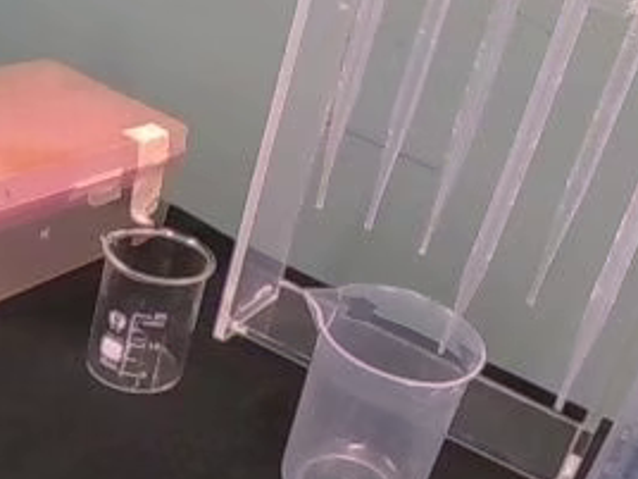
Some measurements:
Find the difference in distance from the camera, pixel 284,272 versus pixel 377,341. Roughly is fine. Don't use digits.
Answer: twelve centimetres
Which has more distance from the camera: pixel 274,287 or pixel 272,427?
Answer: pixel 274,287
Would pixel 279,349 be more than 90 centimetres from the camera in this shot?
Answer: no
